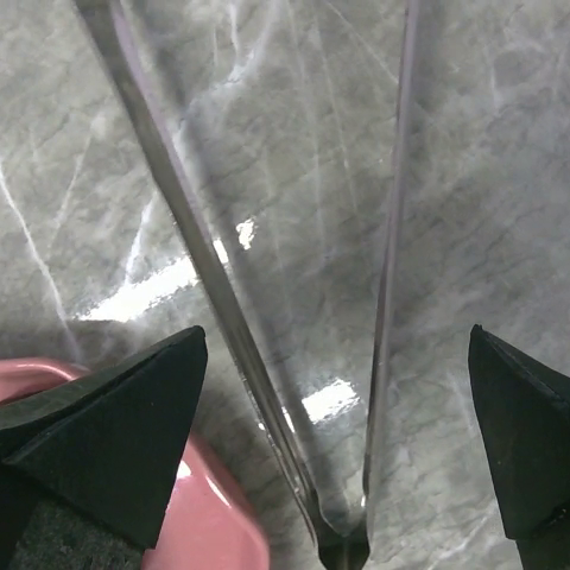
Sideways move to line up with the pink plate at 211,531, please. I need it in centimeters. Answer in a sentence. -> The lateral shift required before the jaws line up with the pink plate at 211,531 is 5.0 centimeters left.
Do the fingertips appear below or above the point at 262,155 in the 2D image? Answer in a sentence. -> The fingertips appear below the point at 262,155 in the 2D image.
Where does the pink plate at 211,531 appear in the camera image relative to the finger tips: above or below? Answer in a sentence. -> The pink plate at 211,531 appears below the finger tips in the camera image.
